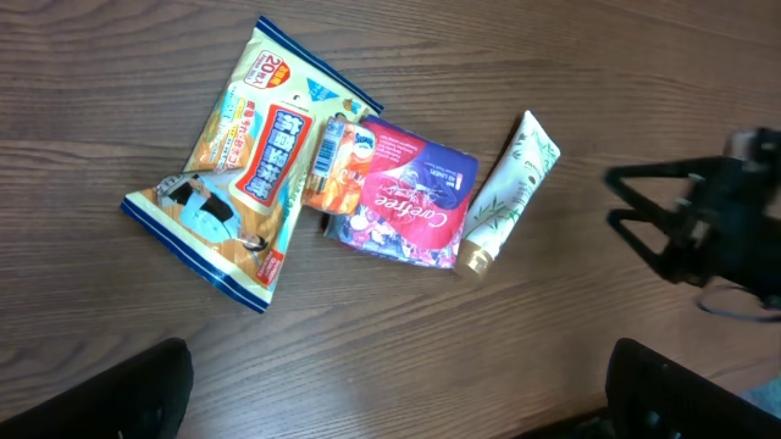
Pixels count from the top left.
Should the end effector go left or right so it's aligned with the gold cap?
From what I can see, right.

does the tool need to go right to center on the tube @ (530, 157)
Yep

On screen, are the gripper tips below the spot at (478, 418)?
Nope.

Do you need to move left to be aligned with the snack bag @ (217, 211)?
Yep

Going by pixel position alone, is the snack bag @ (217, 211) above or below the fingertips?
The snack bag @ (217, 211) appears above the fingertips in the photo.

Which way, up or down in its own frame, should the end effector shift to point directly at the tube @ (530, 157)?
To aim directly at the tube @ (530, 157), the end effector must shift, in its own frame, down.

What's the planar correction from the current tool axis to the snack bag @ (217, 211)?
Move the gripper 5.5 inches left and 2.4 inches down.

